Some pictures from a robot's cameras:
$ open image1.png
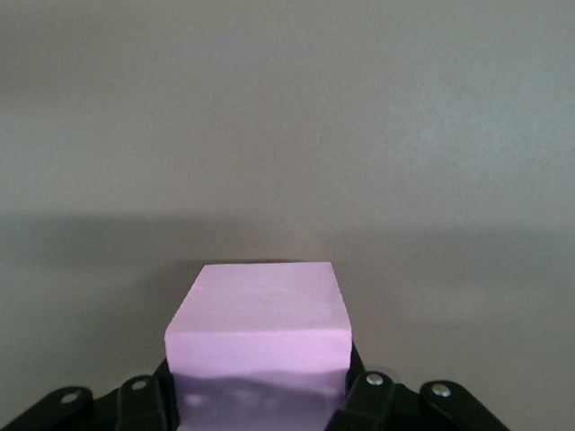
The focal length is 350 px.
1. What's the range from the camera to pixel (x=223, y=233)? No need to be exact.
It's 20 centimeters away.
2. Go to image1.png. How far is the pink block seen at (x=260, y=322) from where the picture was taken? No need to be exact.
I'd estimate 11 centimeters.
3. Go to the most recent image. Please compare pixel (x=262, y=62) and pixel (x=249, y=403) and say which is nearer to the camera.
That's pixel (x=249, y=403).
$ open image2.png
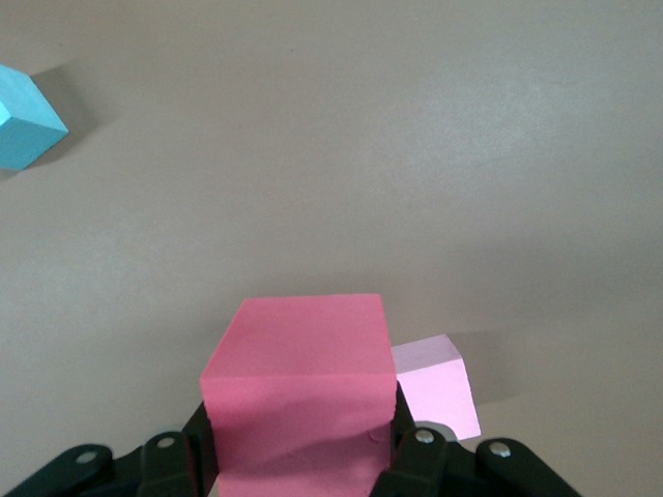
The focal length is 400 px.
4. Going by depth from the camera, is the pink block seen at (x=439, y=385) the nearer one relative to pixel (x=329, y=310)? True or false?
false
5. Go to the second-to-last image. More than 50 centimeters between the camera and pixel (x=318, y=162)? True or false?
false
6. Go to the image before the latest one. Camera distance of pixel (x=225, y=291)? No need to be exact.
14 centimeters, roughly.
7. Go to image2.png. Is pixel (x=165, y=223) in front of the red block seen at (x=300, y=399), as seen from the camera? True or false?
false
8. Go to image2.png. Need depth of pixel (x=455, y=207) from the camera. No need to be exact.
33 centimeters or so.
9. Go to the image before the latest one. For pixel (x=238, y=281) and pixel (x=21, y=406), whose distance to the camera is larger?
The more distant is pixel (x=21, y=406).
